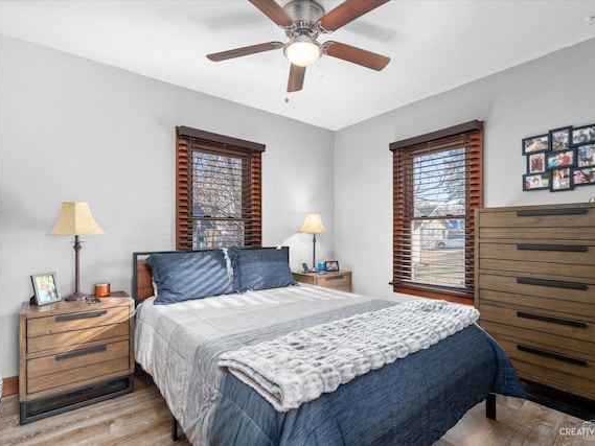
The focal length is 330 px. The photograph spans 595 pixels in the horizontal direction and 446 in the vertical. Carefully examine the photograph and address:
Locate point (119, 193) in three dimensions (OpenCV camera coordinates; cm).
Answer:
(-155, -25, 294)

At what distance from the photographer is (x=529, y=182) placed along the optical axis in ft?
8.99

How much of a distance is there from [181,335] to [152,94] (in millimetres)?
2291

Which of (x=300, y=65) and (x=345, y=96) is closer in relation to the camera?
(x=300, y=65)

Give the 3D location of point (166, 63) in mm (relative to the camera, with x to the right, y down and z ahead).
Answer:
(-1099, -1346, 2834)

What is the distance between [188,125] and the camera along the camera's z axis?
334cm

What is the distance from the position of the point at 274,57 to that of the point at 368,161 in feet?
6.14

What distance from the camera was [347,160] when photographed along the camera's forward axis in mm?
4456

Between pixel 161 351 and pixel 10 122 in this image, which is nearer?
pixel 161 351

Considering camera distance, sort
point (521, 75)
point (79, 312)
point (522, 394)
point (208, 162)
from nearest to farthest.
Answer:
point (522, 394) → point (79, 312) → point (521, 75) → point (208, 162)

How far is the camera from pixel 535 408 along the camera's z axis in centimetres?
223

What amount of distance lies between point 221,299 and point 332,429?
1.75 metres

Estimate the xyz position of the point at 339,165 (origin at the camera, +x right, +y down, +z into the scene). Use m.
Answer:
(0.57, -0.79, 4.57)

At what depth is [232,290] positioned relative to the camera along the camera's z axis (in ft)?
9.77

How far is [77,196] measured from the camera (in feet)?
9.04

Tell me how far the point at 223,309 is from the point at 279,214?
5.92 feet

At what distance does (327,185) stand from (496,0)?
2.77 m

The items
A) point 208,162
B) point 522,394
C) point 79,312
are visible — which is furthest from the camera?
point 208,162

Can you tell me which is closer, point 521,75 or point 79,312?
point 79,312

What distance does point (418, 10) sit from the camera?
2.16 meters

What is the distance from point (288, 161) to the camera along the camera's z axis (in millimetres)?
4124

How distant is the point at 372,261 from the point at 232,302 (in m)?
2.04

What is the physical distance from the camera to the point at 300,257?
4.22 m
